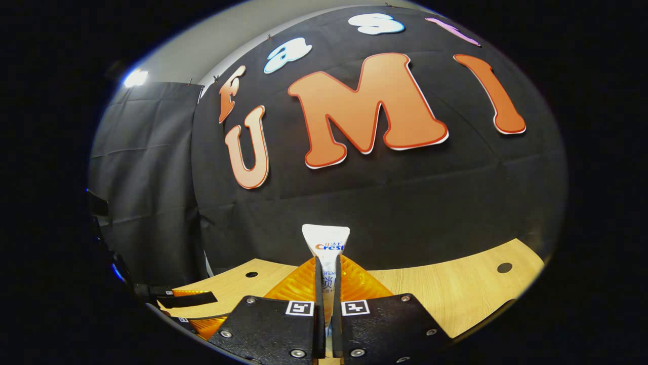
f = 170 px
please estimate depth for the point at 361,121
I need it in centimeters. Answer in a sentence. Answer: The distance from the camera to the point at 361,121 is 34 cm.
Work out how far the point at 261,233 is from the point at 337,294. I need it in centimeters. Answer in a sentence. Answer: A straight line from the point at 261,233 to the point at 337,294 would be 62 cm long.
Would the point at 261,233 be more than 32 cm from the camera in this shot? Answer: Yes
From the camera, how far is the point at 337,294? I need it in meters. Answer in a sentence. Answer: The point at 337,294 appears at a camera distance of 0.08 m.
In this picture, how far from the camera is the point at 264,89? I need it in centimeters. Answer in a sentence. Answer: The range from the camera to the point at 264,89 is 46 cm.
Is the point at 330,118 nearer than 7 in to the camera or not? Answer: No
